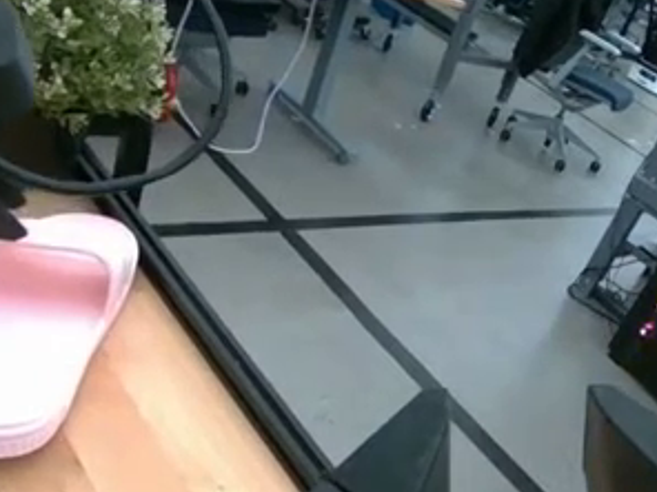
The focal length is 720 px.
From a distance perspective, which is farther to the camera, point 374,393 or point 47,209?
point 374,393

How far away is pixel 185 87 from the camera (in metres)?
3.141

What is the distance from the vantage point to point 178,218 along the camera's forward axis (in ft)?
7.711

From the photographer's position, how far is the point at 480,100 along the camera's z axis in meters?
4.708

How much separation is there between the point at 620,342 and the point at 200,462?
2.306 meters

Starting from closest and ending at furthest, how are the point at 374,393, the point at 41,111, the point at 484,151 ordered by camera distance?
1. the point at 41,111
2. the point at 374,393
3. the point at 484,151

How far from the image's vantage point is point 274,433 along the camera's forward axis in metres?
0.490

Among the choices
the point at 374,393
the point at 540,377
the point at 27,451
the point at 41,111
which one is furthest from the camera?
the point at 540,377

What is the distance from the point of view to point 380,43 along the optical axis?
4999 millimetres

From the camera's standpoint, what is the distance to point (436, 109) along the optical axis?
13.872 feet

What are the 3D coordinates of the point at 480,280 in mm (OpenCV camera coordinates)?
(573, 129, 2645)

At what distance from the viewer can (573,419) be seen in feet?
6.781

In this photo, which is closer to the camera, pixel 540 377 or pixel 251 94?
pixel 540 377

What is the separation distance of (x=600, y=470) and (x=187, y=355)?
483 millimetres

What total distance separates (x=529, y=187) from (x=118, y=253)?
3.336 meters

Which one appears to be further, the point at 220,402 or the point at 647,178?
the point at 647,178

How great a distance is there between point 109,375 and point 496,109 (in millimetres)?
4061

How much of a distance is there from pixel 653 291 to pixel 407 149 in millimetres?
1524

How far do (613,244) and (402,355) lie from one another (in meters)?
1.144

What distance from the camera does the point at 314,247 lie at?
2.462 meters

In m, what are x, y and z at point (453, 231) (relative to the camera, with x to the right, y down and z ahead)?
(0.521, -0.059, 2.931)

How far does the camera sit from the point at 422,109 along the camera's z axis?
4.142 meters

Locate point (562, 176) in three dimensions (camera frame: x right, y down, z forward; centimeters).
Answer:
(134.2, -40.3, 399.6)
